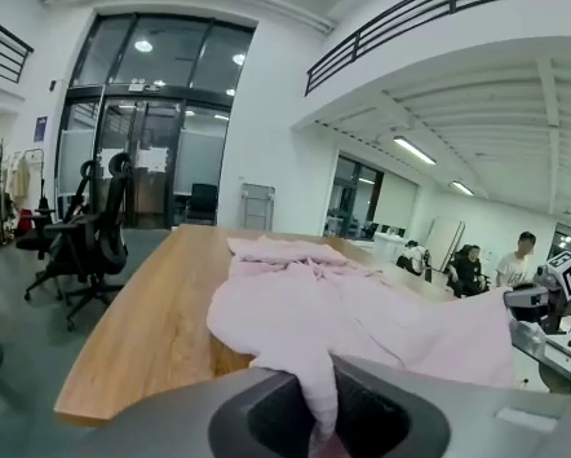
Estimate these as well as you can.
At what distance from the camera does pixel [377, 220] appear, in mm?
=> I'd estimate 5456 mm.
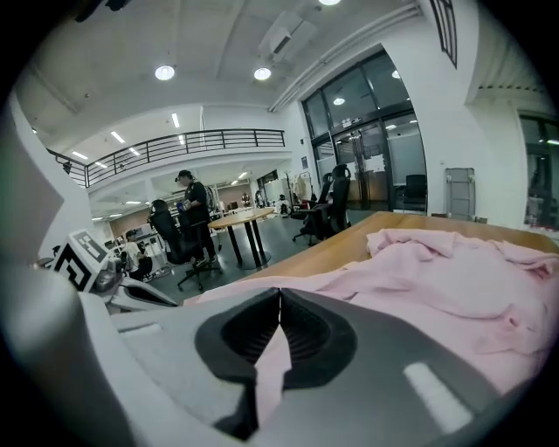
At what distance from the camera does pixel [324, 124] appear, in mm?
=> I'd estimate 3876 mm.
